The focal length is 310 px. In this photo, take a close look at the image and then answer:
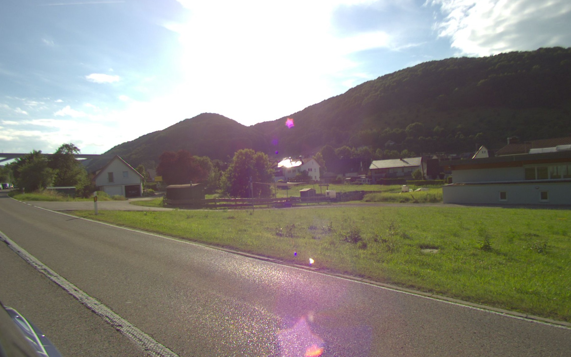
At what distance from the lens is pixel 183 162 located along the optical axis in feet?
226

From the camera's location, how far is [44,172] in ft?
138

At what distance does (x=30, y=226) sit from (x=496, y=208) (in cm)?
3048

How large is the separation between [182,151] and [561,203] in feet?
210

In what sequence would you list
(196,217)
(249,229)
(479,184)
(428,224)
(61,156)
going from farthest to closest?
(61,156) > (479,184) > (196,217) > (428,224) > (249,229)

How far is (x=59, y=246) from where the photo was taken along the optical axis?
7.31 metres

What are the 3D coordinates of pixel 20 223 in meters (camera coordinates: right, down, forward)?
(-10.63, 1.74, 12.23)

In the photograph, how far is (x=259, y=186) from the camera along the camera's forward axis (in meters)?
53.8

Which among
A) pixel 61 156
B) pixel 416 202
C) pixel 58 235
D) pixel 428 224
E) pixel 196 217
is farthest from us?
pixel 61 156

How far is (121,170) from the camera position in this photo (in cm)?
6382

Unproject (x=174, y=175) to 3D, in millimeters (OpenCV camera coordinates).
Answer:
(-24093, -640, 66613)

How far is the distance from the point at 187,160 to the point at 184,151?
7.33 feet

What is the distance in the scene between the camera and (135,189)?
198 ft

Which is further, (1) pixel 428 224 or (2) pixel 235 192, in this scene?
(2) pixel 235 192

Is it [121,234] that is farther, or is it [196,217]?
[196,217]

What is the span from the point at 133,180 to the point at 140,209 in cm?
4726

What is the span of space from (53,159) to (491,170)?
192 ft

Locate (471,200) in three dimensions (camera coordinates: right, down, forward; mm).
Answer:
(19600, 2234, 33126)

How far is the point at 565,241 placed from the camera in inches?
421

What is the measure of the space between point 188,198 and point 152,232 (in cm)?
1918

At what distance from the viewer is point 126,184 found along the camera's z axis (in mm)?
64064

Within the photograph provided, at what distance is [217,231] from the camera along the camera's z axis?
11.7 metres

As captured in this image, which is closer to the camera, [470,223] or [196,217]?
[470,223]
